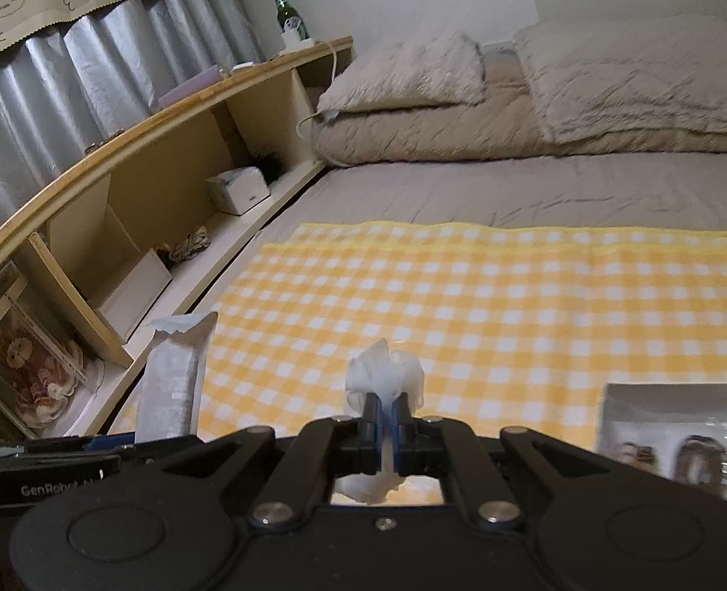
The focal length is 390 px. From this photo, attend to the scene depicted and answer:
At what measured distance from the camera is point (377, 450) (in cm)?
9.4

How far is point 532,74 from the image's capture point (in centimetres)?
67.0

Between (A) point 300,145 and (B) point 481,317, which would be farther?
(A) point 300,145

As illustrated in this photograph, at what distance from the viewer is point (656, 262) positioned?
35.4 cm

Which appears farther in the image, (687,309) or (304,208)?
(304,208)

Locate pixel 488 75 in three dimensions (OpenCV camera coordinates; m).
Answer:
(0.274, -0.502, 0.742)

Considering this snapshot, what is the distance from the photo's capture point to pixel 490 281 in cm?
44.5

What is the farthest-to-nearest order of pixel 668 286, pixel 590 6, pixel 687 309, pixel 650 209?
pixel 590 6 > pixel 650 209 > pixel 668 286 > pixel 687 309

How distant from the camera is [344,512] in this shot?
0.185 feet

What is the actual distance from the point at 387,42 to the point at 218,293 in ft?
2.398

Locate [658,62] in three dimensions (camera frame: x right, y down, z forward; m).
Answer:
(0.586, -0.485, 0.501)

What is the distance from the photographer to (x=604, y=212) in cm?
46.3

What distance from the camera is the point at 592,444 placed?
0.251 m

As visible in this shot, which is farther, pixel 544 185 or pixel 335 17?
pixel 335 17

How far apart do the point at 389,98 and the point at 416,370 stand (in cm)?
78.7

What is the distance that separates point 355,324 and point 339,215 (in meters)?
0.299

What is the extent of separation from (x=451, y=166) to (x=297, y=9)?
2.661 ft

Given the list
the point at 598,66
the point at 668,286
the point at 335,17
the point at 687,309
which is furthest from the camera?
the point at 335,17

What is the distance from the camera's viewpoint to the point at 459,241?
519mm

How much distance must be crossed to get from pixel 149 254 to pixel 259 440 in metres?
0.670

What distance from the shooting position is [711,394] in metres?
0.192

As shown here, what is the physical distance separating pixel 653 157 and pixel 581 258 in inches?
14.26

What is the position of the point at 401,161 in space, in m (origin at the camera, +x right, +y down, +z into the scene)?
(0.082, -0.300, 0.826)
